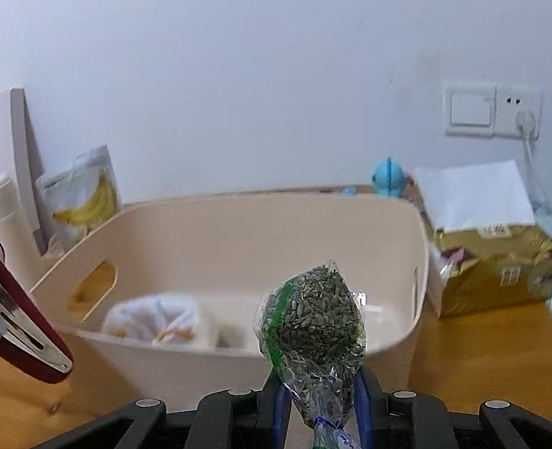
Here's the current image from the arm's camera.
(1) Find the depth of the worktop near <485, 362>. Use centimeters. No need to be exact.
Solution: 31 cm
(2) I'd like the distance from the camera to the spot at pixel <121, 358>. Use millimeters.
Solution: 235 mm
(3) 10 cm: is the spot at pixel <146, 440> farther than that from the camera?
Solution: No
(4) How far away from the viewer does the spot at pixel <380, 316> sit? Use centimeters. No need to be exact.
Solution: 38 cm
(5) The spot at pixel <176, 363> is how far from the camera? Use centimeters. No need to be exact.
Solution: 22 cm
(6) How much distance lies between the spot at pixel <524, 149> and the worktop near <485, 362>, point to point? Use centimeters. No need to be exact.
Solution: 48 cm
